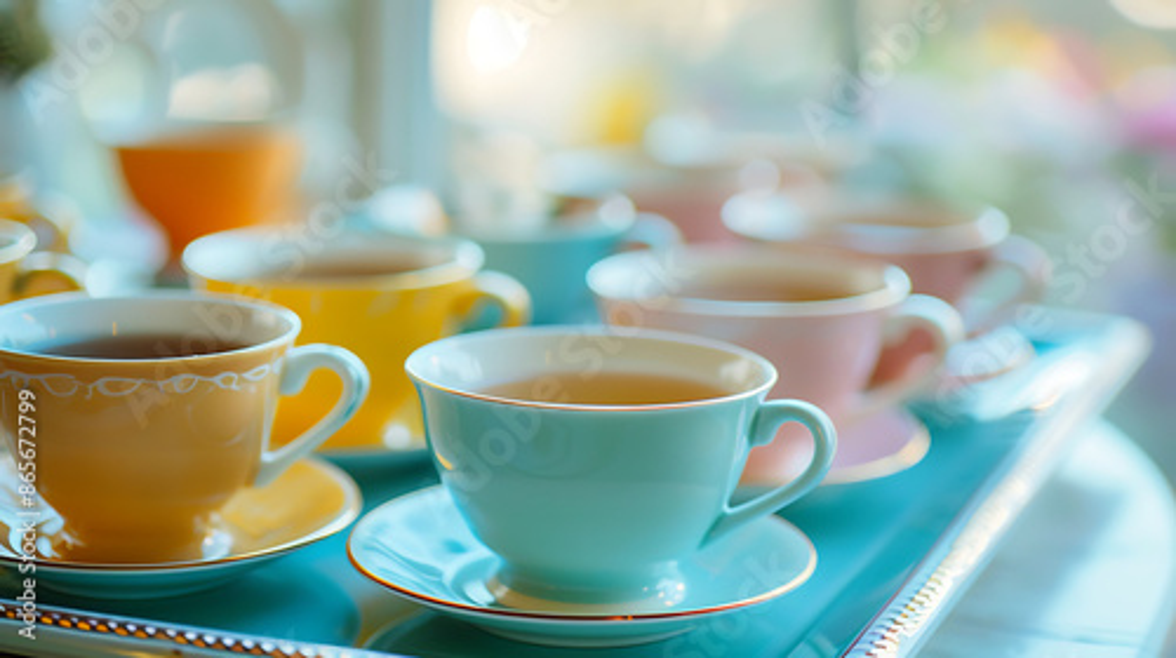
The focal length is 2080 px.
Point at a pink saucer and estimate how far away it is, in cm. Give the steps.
Position in the image: (864, 450)
Endpoints: (742, 485), (930, 433)
Size in the image = √((930 − 742)² + (485 − 433)²) = 195 px
Actual size ≈ 6.7 cm
Depth = focal length × actual size / size in the image = 2080 × 6.7 / 195 = 71.5 cm
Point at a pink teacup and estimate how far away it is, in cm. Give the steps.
Position in the image: (786, 320)
Endpoints: (589, 273), (941, 358)
Size in the image = √((941 − 589)² + (358 − 273)²) = 362 px
Actual size ≈ 12.2 cm
Depth = focal length × actual size / size in the image = 2080 × 12.2 / 362 = 70.1 cm
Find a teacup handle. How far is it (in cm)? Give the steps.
Position in the image: (793, 487)
Endpoints: (704, 544), (817, 407)
Size in the image = √((817 − 704)² + (544 − 407)²) = 178 px
Actual size ≈ 5.0 cm
Depth = focal length × actual size / size in the image = 2080 × 5.0 / 178 = 58.4 cm
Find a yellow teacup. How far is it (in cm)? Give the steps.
Position in the image: (358, 309)
Endpoints: (184, 262), (523, 323)
Size in the image = √((523 − 184)² + (323 − 262)²) = 344 px
Actual size ≈ 11.6 cm
Depth = focal length × actual size / size in the image = 2080 × 11.6 / 344 = 70.1 cm
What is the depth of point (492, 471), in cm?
56.3
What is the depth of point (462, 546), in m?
0.60
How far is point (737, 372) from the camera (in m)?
0.60
